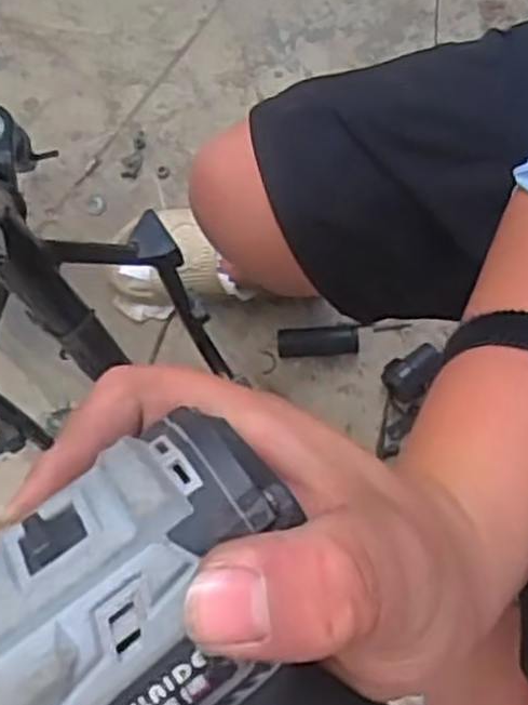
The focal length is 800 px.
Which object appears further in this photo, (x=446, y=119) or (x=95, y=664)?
(x=446, y=119)

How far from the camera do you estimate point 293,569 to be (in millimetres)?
173

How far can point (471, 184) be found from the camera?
0.454m

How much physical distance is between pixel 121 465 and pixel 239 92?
0.946 meters

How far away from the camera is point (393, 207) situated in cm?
46.5

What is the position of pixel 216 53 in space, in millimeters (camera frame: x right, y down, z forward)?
(-66, -409, 1058)

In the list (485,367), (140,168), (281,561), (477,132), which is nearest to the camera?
(281,561)

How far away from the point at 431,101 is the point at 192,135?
636 millimetres

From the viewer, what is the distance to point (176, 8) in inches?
42.26

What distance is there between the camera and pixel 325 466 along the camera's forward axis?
220 millimetres

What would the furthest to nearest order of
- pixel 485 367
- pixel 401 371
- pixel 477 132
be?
pixel 401 371 → pixel 477 132 → pixel 485 367

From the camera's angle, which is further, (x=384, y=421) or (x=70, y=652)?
(x=384, y=421)

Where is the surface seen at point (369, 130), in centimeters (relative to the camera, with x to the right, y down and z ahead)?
(6.2, -13.0, 45.7)

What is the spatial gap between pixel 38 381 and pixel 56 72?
0.413 m

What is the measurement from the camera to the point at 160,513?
0.182 meters

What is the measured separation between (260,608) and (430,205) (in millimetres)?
334

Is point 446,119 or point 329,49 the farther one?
point 329,49

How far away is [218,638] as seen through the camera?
0.566ft

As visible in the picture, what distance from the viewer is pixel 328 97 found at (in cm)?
47.2

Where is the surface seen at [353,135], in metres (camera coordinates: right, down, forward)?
(0.053, -0.127, 0.458)

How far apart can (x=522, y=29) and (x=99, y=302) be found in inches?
25.72

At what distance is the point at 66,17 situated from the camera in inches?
42.22

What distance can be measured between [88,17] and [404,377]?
652 mm
